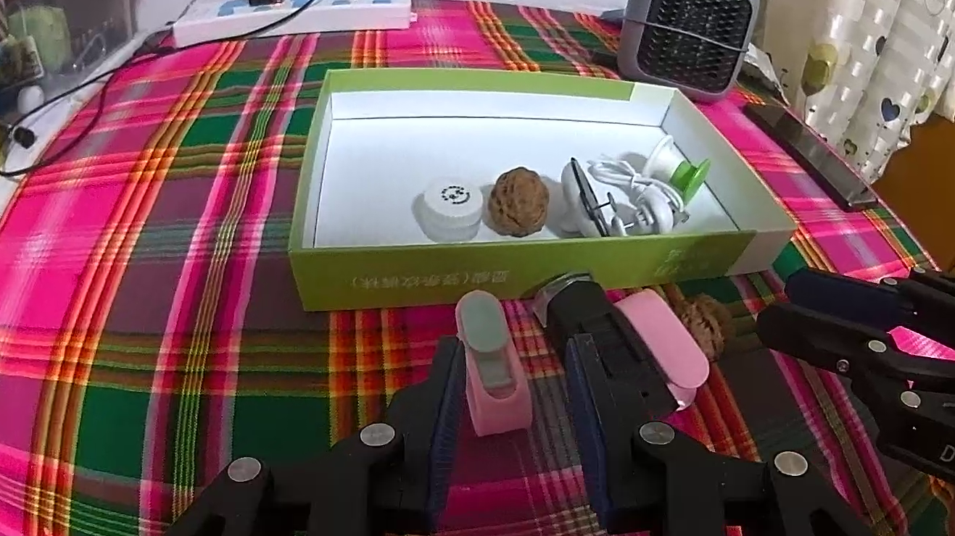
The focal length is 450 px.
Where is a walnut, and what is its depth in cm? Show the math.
Position in the image: (517, 203)
Edges: (488, 197), (548, 206)
Span in pixels = √((548 - 488)² + (206 - 197)²) = 61 px
Actual span ≈ 2.7 cm
Distance from the camera = focal length × actual span / span in pixels = 450 × 2.7 / 61 = 19.9 cm
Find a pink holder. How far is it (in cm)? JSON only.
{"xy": [492, 365], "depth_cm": 13.8}
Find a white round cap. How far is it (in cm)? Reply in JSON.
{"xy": [450, 206], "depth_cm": 18.8}
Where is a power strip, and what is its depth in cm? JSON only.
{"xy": [344, 16], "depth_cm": 36.5}
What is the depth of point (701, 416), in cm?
15.6
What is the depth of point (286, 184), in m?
0.208
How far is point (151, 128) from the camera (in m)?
0.223
